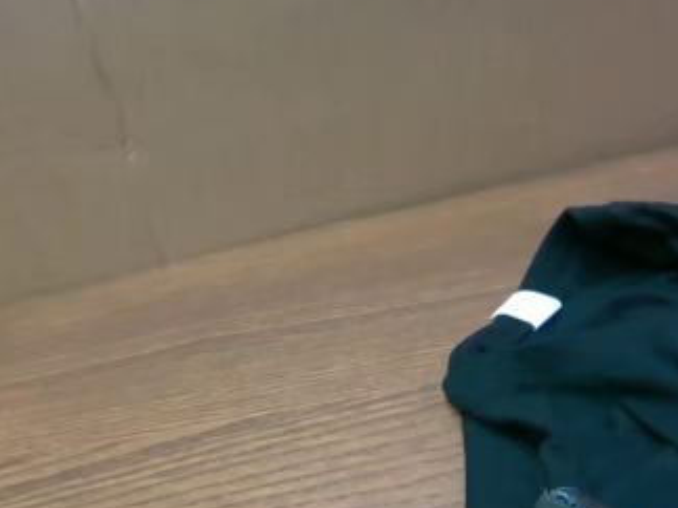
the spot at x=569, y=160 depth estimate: 64.9 centimeters.
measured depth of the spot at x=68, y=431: 42.4 centimeters.
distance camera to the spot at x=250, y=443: 38.6 centimeters.
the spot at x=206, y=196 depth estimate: 61.4 centimeters.
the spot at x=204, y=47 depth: 55.3 centimeters.
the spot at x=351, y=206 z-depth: 63.8 centimeters.
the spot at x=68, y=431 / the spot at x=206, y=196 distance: 26.1 centimeters.
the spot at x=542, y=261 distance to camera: 46.2 centimeters.
